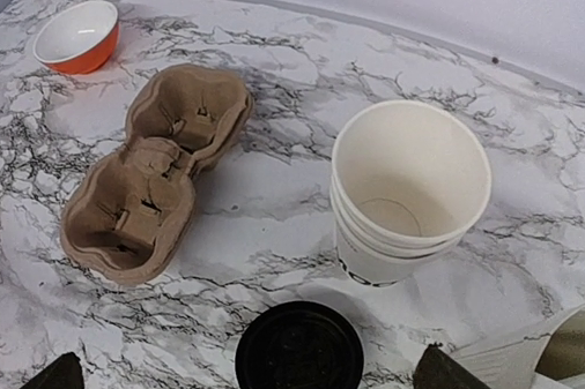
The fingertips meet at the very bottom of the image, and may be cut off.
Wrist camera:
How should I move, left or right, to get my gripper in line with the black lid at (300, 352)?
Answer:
right
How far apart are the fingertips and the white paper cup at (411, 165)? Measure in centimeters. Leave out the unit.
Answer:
20.4
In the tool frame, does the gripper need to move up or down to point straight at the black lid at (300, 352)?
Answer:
down
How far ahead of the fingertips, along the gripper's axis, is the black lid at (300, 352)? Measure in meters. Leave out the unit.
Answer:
0.129
